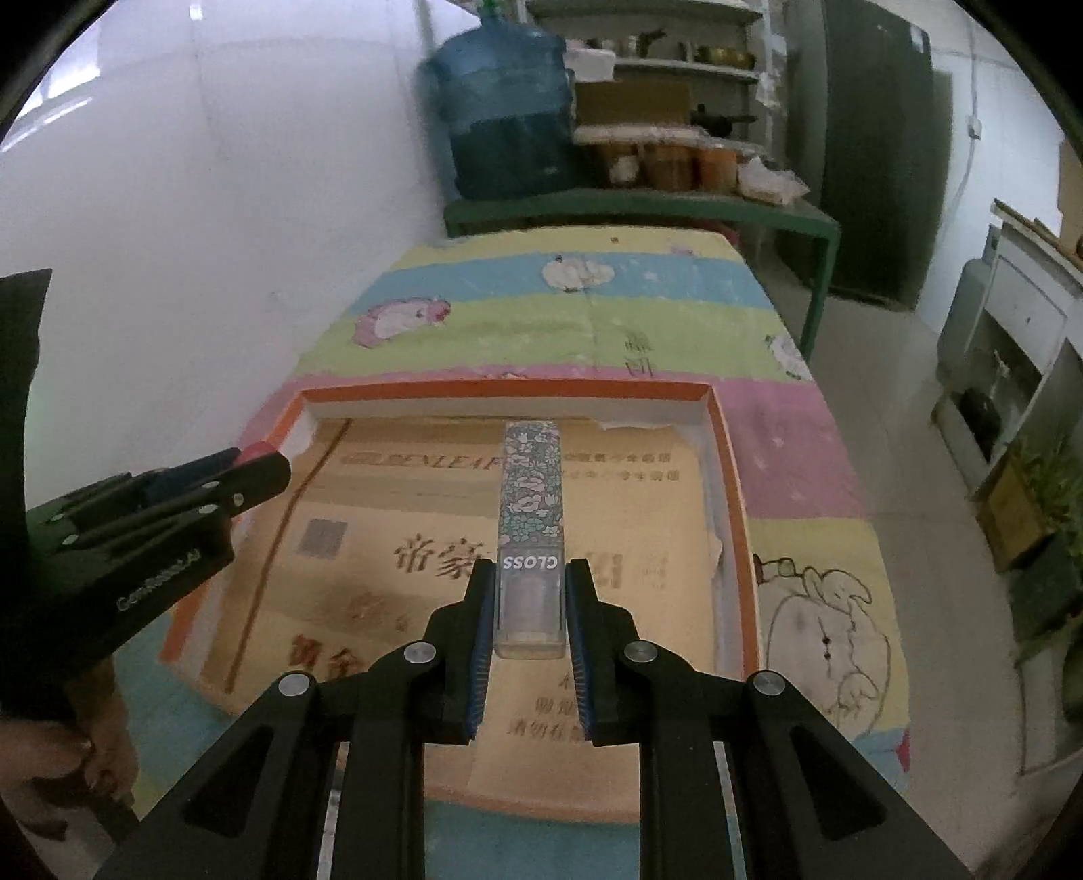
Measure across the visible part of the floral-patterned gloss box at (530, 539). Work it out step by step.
Real size ~ 1.9 cm
Edge pixels: (499, 539), (562, 539)
Apparent size = 562 - 499 = 63 px
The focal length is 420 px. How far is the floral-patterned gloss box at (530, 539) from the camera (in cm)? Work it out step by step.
Depth = focal length * real size / apparent size = 420 * 1.9 / 63 = 12.7 cm
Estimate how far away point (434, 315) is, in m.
0.405
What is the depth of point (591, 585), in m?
0.103
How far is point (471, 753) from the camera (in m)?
0.147
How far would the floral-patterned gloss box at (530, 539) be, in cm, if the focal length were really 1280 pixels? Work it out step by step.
Depth = focal length * real size / apparent size = 1280 * 1.9 / 63 = 38.6 cm
